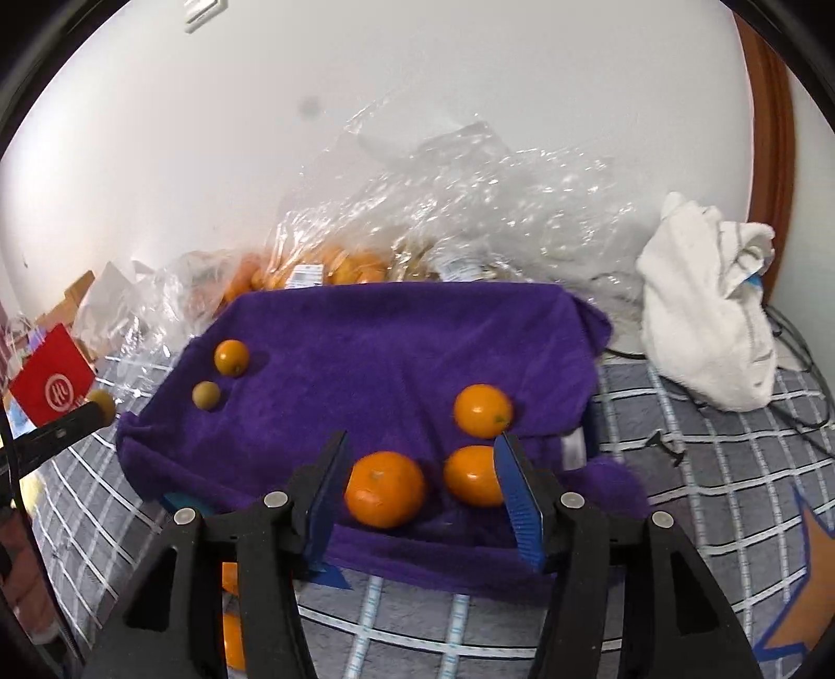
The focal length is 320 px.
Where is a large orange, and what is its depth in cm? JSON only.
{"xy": [482, 411], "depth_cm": 16.9}
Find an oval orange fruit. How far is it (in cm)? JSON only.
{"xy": [470, 479], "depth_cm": 14.1}
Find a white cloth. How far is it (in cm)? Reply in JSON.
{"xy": [682, 269], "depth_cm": 17.7}
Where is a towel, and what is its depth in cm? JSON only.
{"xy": [375, 361], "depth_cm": 24.9}
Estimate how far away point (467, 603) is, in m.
0.116
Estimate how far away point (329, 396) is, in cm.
22.8
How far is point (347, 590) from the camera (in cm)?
12.7
